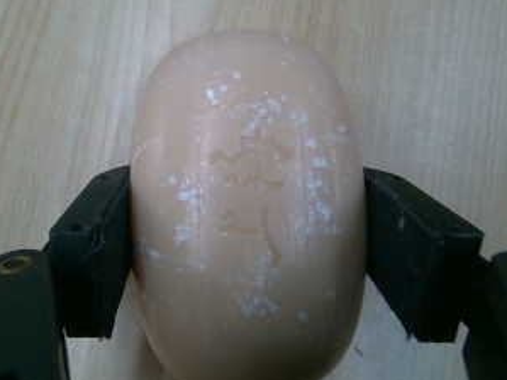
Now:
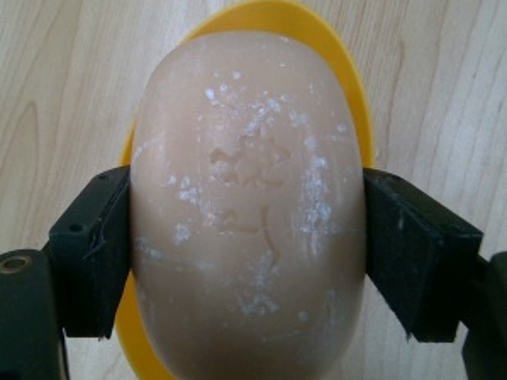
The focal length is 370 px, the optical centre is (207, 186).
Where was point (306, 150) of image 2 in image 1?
moved
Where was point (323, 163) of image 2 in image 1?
moved
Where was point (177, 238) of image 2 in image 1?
moved
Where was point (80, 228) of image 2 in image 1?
on the gripper
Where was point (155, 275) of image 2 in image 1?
moved
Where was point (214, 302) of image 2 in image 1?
moved
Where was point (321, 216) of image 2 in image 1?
moved
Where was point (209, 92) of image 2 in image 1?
moved
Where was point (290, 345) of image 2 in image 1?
moved
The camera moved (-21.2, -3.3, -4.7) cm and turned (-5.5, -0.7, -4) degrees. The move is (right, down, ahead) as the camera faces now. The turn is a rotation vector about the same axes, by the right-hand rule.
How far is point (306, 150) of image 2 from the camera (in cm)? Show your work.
In image 1: it moved, so can't triangulate
Depth by eye ≈ 7.1 cm
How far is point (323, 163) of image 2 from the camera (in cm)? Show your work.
In image 1: it moved, so can't triangulate
Depth by eye ≈ 7.2 cm
